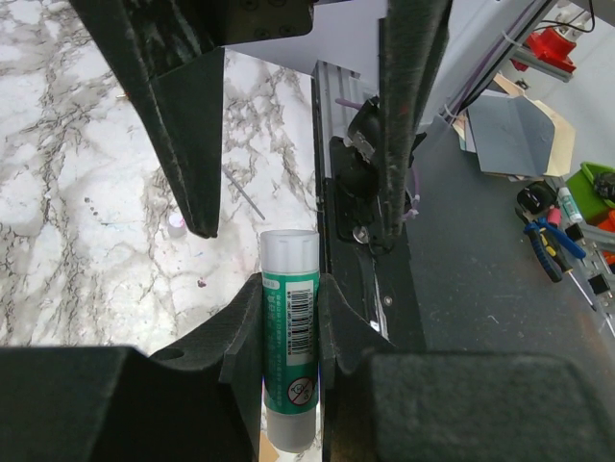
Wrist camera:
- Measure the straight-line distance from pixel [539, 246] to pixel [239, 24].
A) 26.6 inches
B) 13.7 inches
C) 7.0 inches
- A
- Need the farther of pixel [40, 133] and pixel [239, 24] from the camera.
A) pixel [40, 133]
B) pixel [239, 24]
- A
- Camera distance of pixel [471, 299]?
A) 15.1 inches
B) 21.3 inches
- B
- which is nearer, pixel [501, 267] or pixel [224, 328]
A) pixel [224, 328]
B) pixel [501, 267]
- A
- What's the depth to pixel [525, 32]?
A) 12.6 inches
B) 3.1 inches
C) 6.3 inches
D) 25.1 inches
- D
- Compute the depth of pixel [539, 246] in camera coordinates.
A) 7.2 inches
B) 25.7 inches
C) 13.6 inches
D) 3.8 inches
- B
